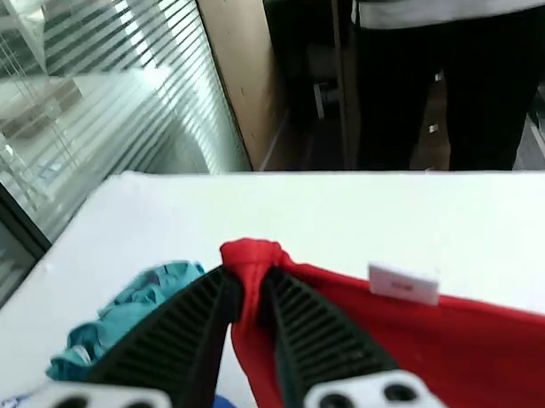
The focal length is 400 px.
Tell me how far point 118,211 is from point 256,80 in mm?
1069

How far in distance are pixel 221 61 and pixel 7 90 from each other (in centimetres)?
73.9

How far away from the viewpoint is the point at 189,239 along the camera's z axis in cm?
57.1

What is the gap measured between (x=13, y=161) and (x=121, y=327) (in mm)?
410

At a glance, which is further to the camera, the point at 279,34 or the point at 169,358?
the point at 279,34

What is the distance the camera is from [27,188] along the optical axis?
66.8 centimetres

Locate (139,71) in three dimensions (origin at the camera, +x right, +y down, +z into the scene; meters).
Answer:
(-0.313, -0.313, 0.943)

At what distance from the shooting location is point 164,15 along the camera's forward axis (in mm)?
1037

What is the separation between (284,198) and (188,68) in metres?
0.706

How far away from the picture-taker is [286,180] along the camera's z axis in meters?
0.630

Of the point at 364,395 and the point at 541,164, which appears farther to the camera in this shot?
the point at 541,164

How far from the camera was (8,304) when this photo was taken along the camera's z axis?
542 mm

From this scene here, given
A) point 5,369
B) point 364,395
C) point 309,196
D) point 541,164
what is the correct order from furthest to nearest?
point 541,164, point 309,196, point 5,369, point 364,395

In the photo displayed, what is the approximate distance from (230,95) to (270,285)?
129.9cm

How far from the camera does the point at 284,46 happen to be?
1868 millimetres

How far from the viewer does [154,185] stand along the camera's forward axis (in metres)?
0.682

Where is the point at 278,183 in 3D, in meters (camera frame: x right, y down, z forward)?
(0.010, -0.032, 0.628)

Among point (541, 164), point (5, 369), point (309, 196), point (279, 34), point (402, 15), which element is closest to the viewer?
point (5, 369)

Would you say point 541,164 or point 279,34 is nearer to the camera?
point 541,164

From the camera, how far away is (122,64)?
0.894m

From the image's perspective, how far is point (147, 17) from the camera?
3.194 feet

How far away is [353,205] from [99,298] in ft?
1.181

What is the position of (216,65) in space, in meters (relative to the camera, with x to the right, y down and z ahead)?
(-0.177, -0.441, 1.270)
